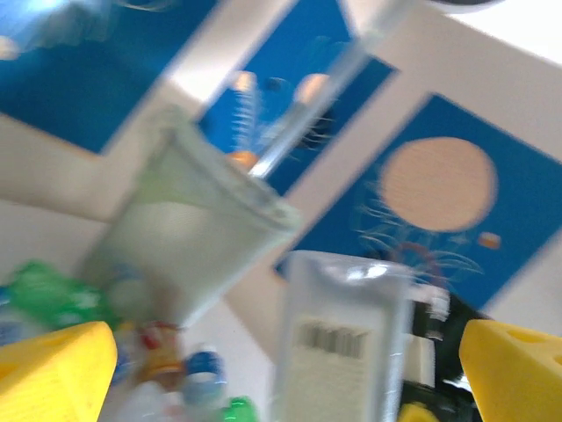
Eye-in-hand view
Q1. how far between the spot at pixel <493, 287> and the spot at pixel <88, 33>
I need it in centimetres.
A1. Close to 85.4cm.

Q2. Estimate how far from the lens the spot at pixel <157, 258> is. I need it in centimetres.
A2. About 48.6cm.

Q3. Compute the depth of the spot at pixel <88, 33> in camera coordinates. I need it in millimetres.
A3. That's 531mm.

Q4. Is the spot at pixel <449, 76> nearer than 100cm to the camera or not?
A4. yes

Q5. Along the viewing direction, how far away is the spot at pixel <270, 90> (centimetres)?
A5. Estimated at 86.1cm.

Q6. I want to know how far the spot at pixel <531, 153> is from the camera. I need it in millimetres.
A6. Roughly 714mm.

